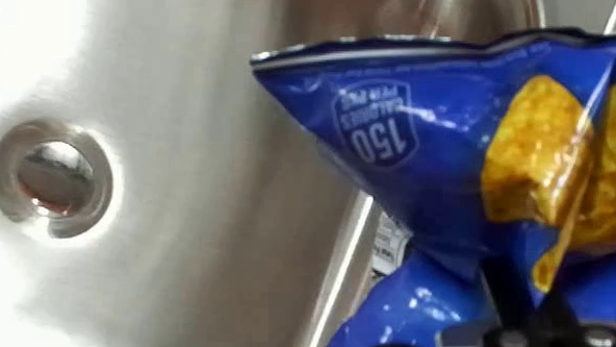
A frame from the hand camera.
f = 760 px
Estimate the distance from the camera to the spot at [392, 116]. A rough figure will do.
6 inches

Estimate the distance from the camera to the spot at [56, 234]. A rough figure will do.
17 inches

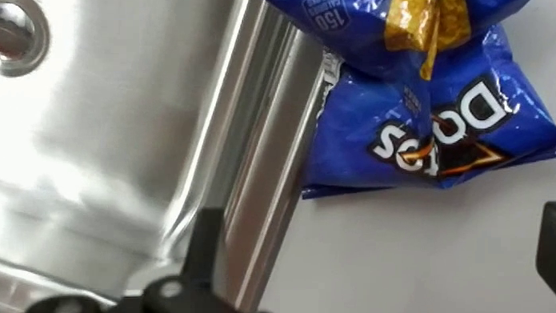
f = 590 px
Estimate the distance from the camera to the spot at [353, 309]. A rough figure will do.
14 inches

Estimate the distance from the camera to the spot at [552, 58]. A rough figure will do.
13 inches

